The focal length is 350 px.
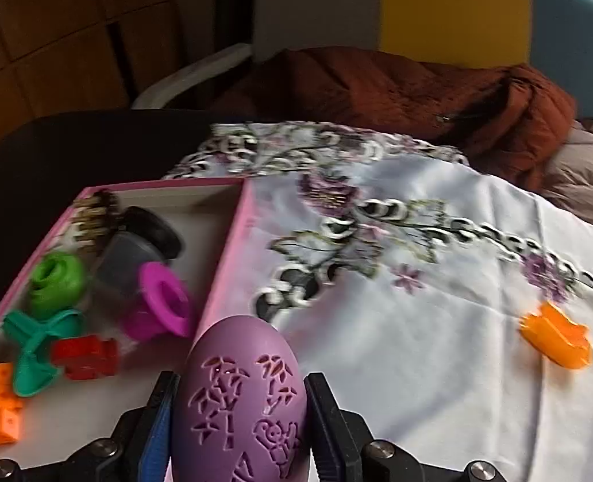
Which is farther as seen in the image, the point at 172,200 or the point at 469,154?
the point at 469,154

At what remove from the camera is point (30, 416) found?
6.88 inches

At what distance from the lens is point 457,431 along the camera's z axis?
0.183 metres

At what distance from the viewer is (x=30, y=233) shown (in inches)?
13.29

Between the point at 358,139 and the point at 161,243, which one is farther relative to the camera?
the point at 358,139

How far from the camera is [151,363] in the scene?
0.213 meters

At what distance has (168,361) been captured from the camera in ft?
0.702

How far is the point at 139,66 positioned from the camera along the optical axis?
1110mm

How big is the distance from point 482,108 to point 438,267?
1.500 ft

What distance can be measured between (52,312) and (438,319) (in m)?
0.292

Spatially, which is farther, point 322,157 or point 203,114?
point 203,114

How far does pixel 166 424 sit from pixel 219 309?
0.495 feet

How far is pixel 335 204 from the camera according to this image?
0.337m

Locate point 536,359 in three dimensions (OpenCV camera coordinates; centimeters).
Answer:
(19.2, 8.2, 21.9)

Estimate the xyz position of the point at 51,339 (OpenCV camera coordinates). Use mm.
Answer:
(-171, 65, 197)

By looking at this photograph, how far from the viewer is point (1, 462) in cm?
4.8

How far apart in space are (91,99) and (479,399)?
4.190 feet

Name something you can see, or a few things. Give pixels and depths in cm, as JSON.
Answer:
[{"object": "pink-rimmed tray", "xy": [228, 254], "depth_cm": 25.3}, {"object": "cloth", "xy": [443, 288], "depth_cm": 26.3}, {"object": "brown jacket", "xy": [415, 98], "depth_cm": 61.8}, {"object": "purple carved egg", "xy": [243, 431], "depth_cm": 8.5}]
